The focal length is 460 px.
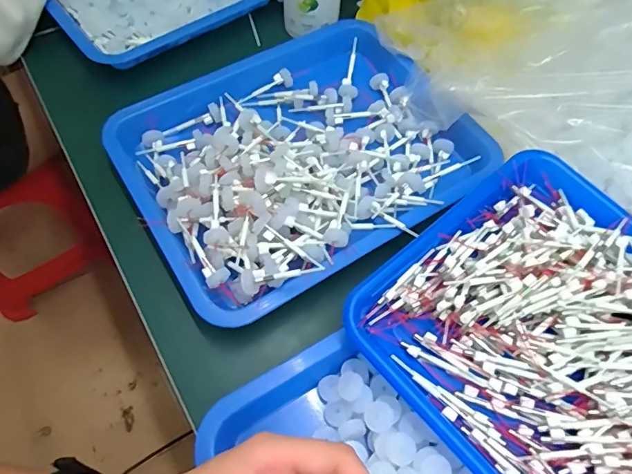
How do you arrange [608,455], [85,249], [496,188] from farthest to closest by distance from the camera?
[85,249] > [496,188] > [608,455]

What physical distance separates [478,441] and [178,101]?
1.376ft

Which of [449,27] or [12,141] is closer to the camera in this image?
[449,27]

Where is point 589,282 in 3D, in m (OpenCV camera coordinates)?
(0.204, 0.034, 0.342)

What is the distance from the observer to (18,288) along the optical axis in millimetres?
1121

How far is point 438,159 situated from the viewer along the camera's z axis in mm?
475

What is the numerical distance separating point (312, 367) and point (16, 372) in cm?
112.5

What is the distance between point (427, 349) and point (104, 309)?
1.051 meters

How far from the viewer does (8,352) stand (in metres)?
1.170

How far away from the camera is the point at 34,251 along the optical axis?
1.337m

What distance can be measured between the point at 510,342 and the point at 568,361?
0.136 feet

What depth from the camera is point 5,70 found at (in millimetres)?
800

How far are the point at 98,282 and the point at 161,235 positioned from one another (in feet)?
2.988

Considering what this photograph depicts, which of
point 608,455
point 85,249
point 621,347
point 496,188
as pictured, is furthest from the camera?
point 85,249

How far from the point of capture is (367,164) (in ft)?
1.459

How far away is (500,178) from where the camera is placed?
0.391m

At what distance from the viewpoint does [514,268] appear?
1.157ft

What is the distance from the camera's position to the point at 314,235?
0.398 metres

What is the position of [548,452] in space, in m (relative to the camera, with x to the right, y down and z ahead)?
(0.157, 0.145, 0.309)

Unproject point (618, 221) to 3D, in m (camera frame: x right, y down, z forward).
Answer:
(0.247, -0.013, 0.375)

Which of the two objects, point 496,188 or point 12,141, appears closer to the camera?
point 496,188

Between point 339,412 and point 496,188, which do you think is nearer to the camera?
point 339,412

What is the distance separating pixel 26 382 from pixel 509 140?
124.1 centimetres
